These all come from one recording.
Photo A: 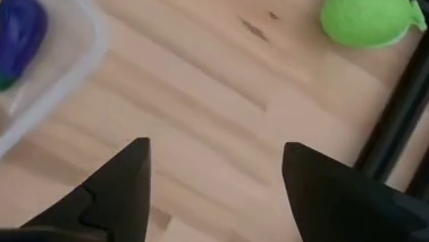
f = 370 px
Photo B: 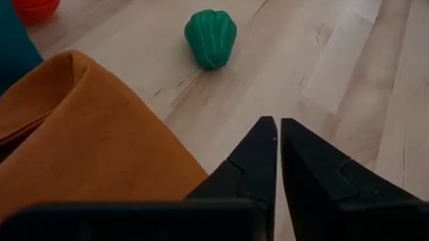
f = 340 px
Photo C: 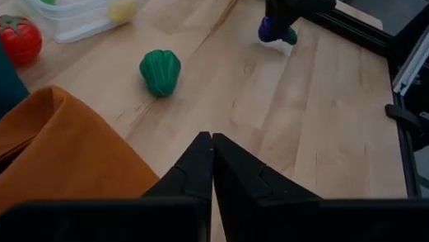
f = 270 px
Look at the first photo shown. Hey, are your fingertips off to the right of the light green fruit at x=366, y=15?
No.
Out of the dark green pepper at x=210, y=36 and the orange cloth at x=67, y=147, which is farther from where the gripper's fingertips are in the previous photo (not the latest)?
dark green pepper
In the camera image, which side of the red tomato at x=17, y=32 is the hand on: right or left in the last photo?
right
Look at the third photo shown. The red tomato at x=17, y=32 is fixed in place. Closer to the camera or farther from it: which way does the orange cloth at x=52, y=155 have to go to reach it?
farther
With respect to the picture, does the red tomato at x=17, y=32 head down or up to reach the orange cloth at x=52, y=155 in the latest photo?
down
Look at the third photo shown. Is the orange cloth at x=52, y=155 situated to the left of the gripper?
Yes.
